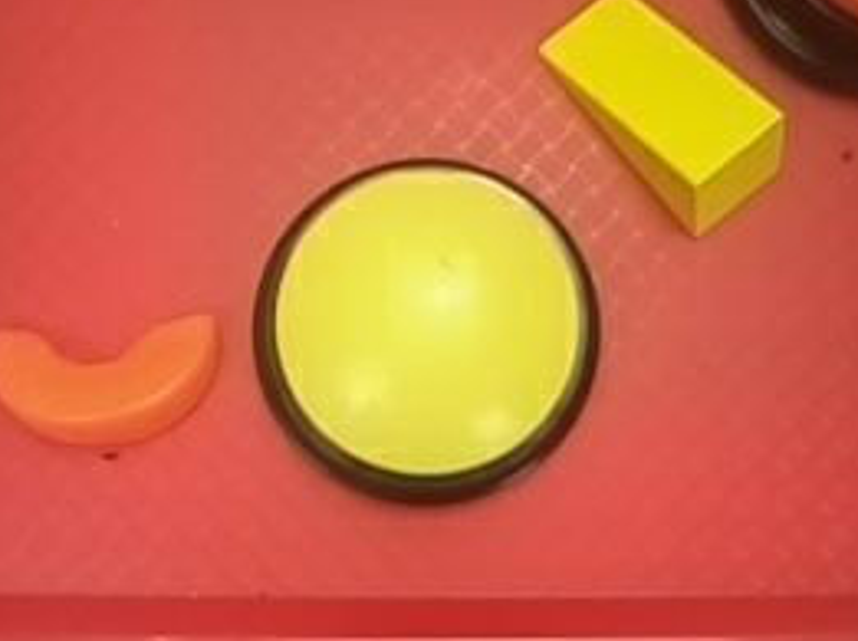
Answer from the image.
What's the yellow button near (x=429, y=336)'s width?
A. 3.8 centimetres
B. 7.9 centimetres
B
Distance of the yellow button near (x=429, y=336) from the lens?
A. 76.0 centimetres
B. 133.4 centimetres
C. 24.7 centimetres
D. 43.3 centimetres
C
